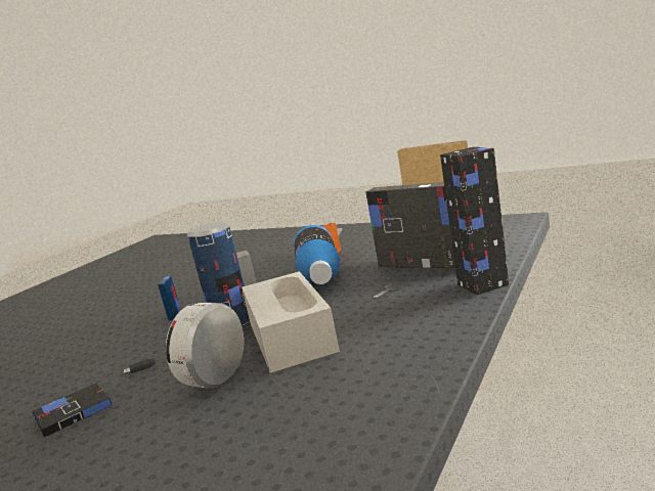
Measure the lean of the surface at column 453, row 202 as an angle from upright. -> 0°.
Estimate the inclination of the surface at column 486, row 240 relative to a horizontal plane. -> 90°.
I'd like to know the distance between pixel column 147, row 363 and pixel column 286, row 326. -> 18.9 cm.
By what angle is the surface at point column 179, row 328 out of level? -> 42°.
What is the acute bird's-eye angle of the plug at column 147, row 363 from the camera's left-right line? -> 25°.
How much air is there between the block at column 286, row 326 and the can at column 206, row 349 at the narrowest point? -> 1.5 cm.
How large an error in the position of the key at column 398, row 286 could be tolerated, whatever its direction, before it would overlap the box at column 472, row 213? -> 6.8 cm.
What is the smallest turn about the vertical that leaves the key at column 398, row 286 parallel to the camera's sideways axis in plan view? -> 42°.
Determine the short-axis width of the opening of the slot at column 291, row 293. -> 3.8 cm.
